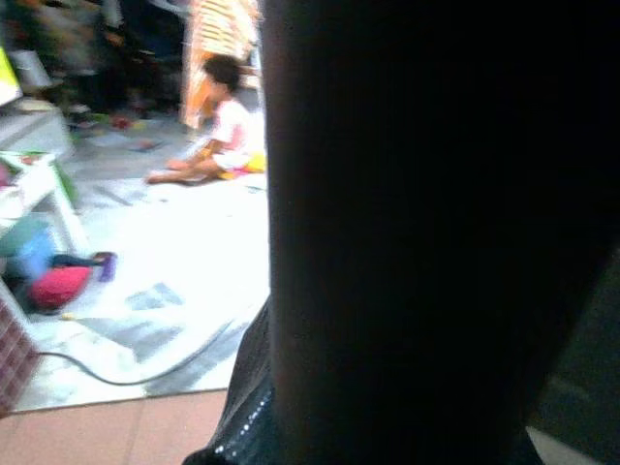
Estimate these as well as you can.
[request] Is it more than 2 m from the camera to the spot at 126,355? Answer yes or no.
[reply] no
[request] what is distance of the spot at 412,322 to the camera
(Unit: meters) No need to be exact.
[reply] approx. 0.06 m
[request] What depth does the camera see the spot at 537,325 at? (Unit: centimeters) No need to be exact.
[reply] approx. 6 cm
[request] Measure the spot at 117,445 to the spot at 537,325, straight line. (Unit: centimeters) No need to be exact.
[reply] approx. 108 cm
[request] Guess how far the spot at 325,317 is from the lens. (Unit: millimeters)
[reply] approx. 67 mm
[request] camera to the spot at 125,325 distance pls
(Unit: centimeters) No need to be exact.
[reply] approx. 121 cm
